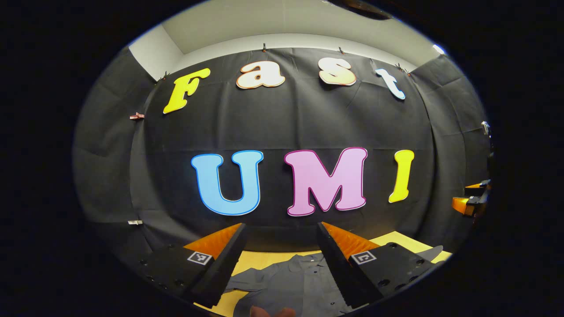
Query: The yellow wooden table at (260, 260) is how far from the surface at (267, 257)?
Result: 4.8 centimeters
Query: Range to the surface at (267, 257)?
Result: 57.8 centimeters
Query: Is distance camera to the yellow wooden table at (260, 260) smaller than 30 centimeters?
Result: no
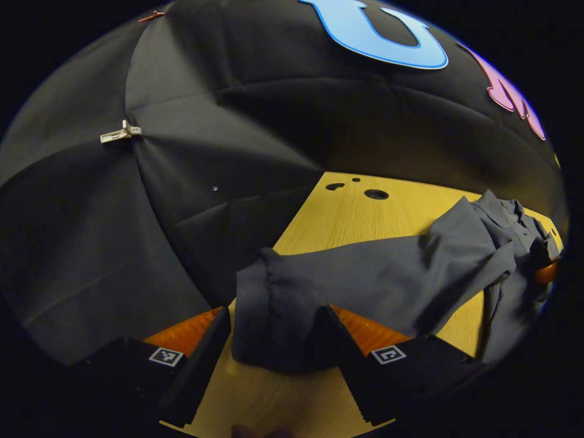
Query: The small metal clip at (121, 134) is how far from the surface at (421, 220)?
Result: 60.9 centimeters
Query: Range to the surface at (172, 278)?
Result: 39.0 centimeters
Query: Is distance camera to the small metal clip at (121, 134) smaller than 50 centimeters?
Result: yes
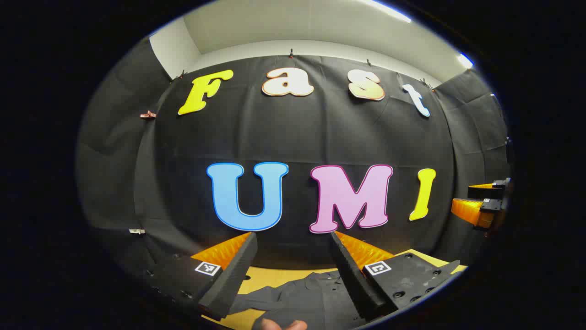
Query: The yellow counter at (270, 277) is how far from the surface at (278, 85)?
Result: 104.3 centimeters
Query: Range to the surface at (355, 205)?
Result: 52.3 centimeters
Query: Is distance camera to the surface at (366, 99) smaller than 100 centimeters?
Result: yes
